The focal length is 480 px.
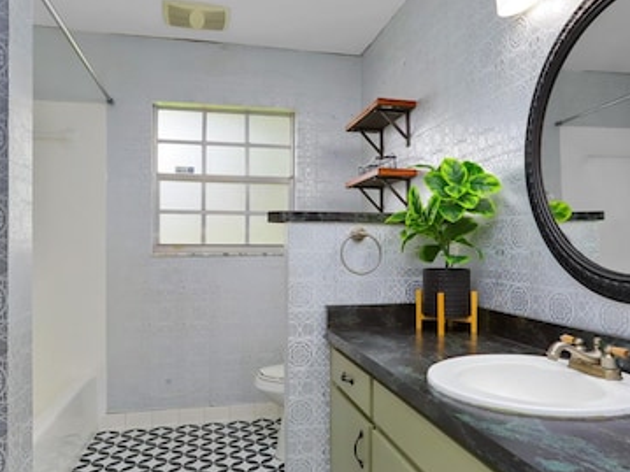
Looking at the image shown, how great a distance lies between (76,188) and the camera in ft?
9.92

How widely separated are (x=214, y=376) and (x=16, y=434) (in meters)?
1.68

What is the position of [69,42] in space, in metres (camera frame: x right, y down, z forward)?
(-1.35, -1.06, 2.76)

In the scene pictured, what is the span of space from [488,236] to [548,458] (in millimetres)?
1213

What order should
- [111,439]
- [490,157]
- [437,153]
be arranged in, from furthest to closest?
1. [111,439]
2. [437,153]
3. [490,157]

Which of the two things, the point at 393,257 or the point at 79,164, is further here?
the point at 79,164

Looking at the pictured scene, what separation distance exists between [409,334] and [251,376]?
172 centimetres

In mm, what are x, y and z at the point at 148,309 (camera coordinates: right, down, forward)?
(-1043, 467, 3078)

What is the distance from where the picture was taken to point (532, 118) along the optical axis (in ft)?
5.04

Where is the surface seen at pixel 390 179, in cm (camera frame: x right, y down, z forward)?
(41, -30, 259)

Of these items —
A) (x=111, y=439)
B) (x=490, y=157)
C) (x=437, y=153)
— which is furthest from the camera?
(x=111, y=439)

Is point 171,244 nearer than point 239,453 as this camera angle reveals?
No

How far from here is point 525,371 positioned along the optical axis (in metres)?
1.23

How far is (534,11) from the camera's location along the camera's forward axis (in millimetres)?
1572

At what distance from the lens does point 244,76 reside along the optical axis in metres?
3.22

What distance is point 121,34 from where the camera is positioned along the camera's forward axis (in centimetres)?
307

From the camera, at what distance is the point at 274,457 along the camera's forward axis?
2.55m

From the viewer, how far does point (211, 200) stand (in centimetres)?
331

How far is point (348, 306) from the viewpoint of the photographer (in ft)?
6.17

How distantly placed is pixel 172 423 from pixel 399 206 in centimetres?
195

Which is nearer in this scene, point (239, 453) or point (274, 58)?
point (239, 453)

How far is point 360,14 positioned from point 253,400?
2450 mm

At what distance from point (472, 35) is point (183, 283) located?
219cm
